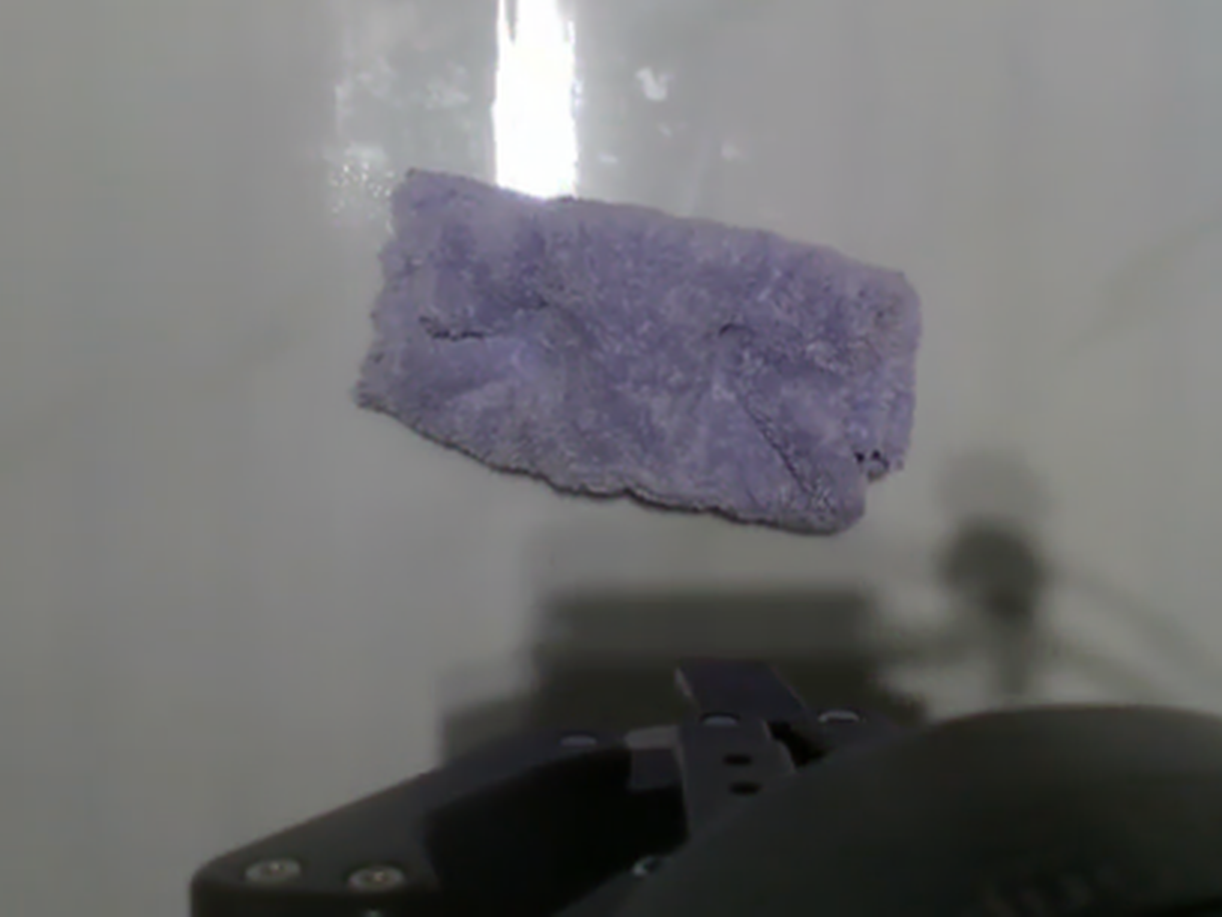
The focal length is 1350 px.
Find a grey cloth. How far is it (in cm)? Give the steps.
Position in the image: (654, 358)
Opposite edges: (376, 310), (911, 402)
Apparent size = sqrt((911 - 376)^2 + (402 - 310)^2) = 543 px
Physical size: about 15.1 cm
Distance = focal length * physical size / apparent size = 1350 * 15.1 / 543 = 37.5 cm
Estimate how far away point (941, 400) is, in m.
0.398
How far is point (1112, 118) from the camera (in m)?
0.394
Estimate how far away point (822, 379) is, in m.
0.359
